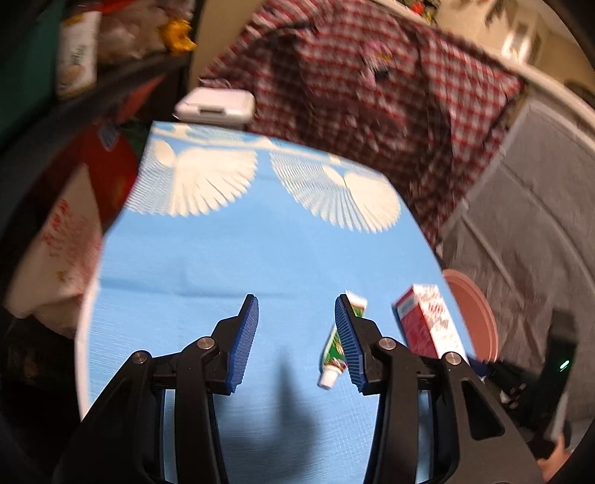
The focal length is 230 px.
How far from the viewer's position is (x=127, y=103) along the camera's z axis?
0.277m

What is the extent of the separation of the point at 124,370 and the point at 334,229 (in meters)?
0.301

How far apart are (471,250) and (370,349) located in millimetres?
583

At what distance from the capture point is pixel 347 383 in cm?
18.5

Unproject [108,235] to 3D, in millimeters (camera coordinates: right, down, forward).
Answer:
(-210, -8, 189)

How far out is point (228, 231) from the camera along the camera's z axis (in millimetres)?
260

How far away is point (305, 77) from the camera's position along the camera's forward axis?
0.547 m

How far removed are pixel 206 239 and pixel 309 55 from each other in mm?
588

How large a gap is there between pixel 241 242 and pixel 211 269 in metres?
0.050

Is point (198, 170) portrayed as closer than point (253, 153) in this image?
Yes

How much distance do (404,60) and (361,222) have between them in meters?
0.502

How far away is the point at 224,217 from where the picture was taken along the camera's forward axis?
272 mm

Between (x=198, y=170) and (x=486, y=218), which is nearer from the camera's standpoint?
(x=198, y=170)

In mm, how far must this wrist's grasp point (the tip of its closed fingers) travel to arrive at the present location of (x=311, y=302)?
109

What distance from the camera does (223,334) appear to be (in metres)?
0.082

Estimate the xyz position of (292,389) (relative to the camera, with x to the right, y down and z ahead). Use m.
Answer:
(-0.005, 0.128, 0.170)

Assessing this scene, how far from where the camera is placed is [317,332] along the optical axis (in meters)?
0.214

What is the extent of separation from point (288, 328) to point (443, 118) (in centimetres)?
59.3

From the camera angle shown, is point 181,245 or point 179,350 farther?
point 181,245

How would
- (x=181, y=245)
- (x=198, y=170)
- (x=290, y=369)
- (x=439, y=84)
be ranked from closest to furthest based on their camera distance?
(x=290, y=369), (x=181, y=245), (x=198, y=170), (x=439, y=84)

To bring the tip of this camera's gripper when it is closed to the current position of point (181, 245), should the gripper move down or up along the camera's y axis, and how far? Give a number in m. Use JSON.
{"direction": "up", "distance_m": 0.032}

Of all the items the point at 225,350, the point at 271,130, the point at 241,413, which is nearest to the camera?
the point at 225,350

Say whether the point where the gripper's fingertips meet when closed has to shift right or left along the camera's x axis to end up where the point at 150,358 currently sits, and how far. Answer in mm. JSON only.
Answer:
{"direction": "left", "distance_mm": 54}

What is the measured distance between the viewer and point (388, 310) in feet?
0.837

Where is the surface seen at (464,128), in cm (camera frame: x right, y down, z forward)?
(41.8, -28.7, 41.0)

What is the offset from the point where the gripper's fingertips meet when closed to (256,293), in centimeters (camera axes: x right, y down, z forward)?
(-4.1, 1.6, 9.1)

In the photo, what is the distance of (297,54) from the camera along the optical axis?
483mm
